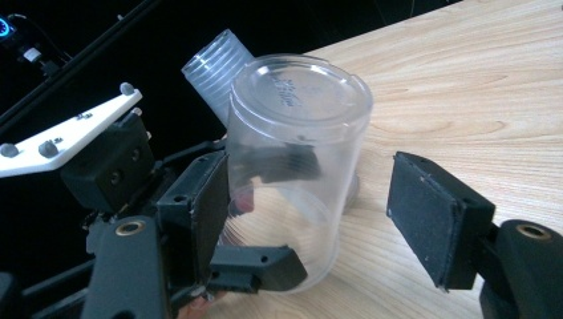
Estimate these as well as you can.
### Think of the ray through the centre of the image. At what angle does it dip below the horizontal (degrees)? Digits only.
28

